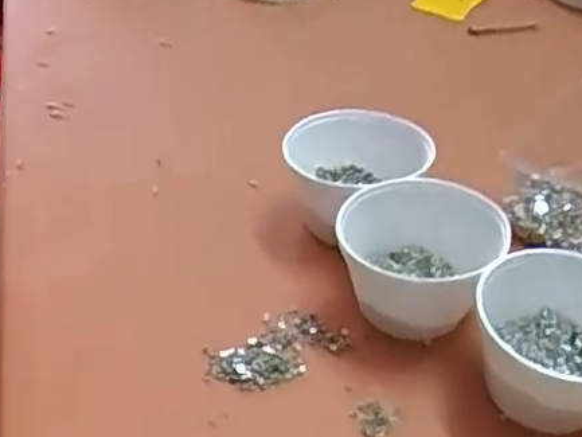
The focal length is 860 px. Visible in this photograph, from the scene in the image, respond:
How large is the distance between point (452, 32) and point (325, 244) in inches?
19.03

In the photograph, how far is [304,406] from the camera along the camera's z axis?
2.017 feet

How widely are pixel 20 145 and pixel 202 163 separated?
0.610ft

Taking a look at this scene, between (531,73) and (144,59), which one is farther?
(531,73)

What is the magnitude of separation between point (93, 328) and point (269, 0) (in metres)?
0.544

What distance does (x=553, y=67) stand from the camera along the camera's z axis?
1.116 meters

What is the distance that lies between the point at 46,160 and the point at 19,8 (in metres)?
0.324

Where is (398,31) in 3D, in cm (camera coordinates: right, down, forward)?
(13.6, -23.7, 108.8)

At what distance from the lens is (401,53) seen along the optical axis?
1.060m

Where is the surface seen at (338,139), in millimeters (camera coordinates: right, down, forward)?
(43, -72, 785)

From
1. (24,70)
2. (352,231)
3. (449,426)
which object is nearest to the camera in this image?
(449,426)

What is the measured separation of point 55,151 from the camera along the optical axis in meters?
0.877

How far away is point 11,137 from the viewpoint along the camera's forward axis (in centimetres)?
87.2

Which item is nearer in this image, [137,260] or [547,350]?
[547,350]

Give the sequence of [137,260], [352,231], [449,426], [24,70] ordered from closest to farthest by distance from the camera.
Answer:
1. [449,426]
2. [352,231]
3. [137,260]
4. [24,70]

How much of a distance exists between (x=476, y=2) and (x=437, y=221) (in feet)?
1.791

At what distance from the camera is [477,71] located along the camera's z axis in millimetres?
1121

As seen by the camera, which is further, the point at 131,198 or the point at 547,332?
the point at 131,198

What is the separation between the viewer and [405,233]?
2.353 feet

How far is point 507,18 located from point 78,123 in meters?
0.569

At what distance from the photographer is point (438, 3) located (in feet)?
3.740

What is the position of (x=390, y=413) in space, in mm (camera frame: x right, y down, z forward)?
(72, 141, 622)

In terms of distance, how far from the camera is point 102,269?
0.787 m
